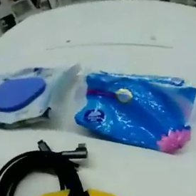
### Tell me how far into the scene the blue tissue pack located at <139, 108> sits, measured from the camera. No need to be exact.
16cm

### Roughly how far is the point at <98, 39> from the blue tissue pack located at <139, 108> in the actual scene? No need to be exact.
23cm

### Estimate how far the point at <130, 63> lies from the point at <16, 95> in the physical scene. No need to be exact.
20cm

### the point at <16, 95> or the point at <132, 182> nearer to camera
The point at <132, 182>

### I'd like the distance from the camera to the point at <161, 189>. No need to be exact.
11cm

